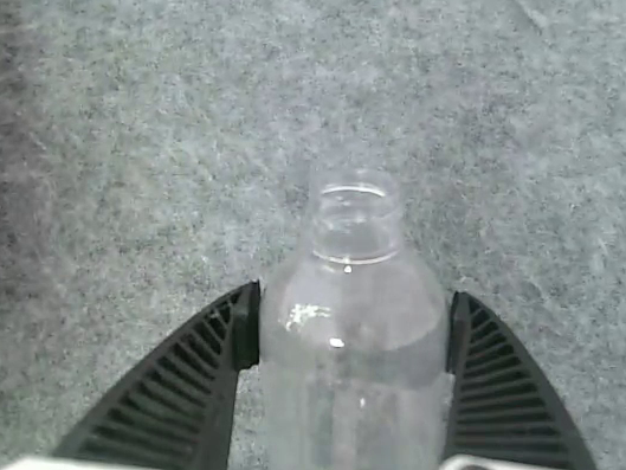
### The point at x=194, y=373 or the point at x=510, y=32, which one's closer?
That would be the point at x=194, y=373.

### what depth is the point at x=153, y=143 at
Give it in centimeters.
Approximately 21.6 centimetres.

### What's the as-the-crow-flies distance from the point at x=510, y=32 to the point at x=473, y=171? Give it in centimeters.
My estimate is 7.3 centimetres.

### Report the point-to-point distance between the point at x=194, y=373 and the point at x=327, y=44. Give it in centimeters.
Best guess: 17.3 centimetres.

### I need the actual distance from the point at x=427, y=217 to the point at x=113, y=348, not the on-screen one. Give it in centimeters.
12.5 centimetres

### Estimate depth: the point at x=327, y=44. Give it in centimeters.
23.3 centimetres from the camera.

